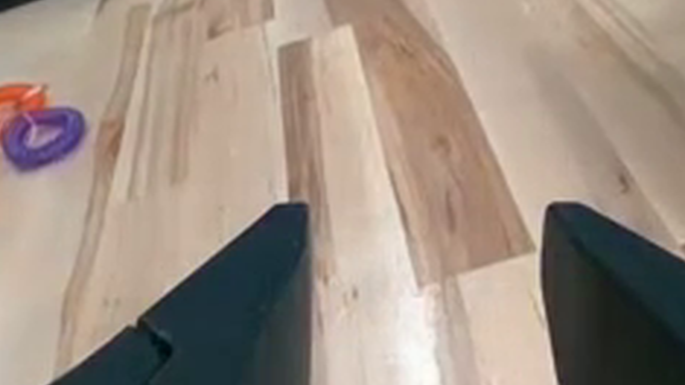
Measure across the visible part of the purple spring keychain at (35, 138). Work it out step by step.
Real size ≈ 4.2 cm
Edge pixels: (6, 154), (79, 117)
Size in the image = √((79 − 6)² + (154 − 117)²) = 82 px
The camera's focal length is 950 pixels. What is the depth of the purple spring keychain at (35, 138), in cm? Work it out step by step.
Depth = focal length × real size ÷ size in the image = 950 × 4.2 ÷ 82 = 48.7 cm
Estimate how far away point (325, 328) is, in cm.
33.0
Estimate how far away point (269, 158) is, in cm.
43.7
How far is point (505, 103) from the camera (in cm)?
41.9
